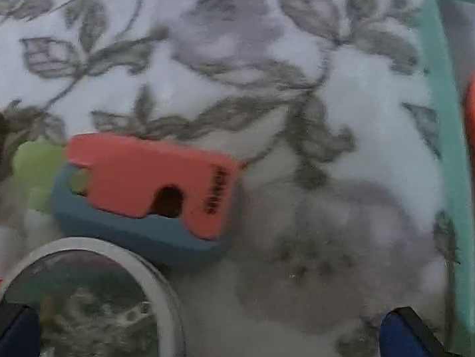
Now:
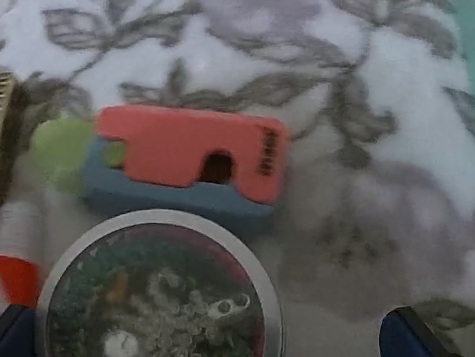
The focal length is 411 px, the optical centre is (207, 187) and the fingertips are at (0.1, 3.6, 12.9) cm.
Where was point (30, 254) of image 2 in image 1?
[10, 275]
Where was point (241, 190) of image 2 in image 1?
[188, 225]
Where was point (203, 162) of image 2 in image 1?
[156, 195]
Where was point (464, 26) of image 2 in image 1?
[426, 40]
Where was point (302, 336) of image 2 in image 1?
[260, 350]
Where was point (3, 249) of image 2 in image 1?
out of view
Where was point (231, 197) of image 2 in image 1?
[179, 231]
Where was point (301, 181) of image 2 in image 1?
[256, 203]
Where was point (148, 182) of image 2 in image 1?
[107, 211]
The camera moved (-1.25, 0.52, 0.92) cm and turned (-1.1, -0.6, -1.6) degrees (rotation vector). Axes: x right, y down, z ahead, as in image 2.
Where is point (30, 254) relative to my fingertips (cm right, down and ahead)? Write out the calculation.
In image 1: (10, 275)
Lens distortion: too large to triangulate
Depth by eye: about 13.9 cm
Right of the camera: about -6.5 cm
Down from the camera: about 2.5 cm
From the fingertips = (right, down, depth) - fingertips = (-6.5, 2.5, 13.9) - (0.1, 3.6, 12.9) = (-6.6, -1.1, 1.0) cm
Between the fingers? no
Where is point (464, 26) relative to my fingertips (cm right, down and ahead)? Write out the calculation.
In image 1: (426, 40)
Lens distortion: too large to triangulate
Depth by eye: about 14.8 cm
Right of the camera: about 11.6 cm
Down from the camera: about -7.2 cm
From the fingertips = (right, down, depth) - fingertips = (11.6, -7.2, 14.8) - (0.1, 3.6, 12.9) = (11.5, -10.8, 1.9) cm
Between the fingers? no
